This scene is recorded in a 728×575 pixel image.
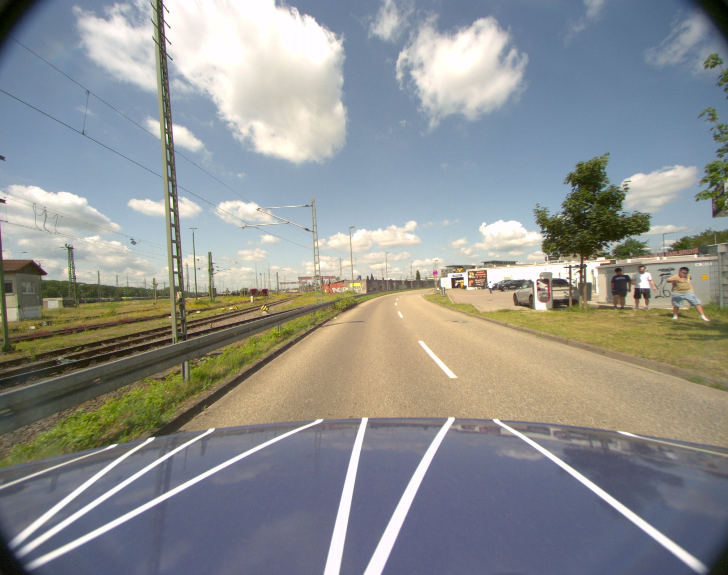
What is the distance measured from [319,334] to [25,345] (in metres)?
13.0

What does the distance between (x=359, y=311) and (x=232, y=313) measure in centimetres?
1321

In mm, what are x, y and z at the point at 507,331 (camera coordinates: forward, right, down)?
(9014, 5022, 1450)

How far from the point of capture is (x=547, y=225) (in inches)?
372

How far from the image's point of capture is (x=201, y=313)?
81.3 ft

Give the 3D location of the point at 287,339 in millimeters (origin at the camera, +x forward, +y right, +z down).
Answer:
(7976, -2439, 1520)

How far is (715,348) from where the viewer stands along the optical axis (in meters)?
5.24

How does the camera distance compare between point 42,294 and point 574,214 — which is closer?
point 574,214

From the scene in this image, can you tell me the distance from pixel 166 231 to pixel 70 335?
14.4 meters

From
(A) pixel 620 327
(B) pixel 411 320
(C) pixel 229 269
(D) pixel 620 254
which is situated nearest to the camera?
(A) pixel 620 327

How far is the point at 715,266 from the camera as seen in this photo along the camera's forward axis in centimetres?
839

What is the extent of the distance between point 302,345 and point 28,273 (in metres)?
37.3

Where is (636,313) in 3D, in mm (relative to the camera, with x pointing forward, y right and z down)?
(9260, 9803, 839)

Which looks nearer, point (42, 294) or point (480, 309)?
point (480, 309)

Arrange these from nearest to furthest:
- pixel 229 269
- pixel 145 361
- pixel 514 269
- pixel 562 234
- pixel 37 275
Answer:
1. pixel 145 361
2. pixel 562 234
3. pixel 37 275
4. pixel 229 269
5. pixel 514 269

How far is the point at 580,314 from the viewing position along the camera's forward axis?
9652mm

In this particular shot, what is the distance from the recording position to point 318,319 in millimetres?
12418

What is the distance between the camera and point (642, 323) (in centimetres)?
797

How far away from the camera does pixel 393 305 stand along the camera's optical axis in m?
22.3

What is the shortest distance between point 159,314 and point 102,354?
71.5ft

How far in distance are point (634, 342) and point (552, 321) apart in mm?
3002

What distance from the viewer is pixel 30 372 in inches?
257

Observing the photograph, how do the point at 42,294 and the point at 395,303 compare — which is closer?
the point at 395,303
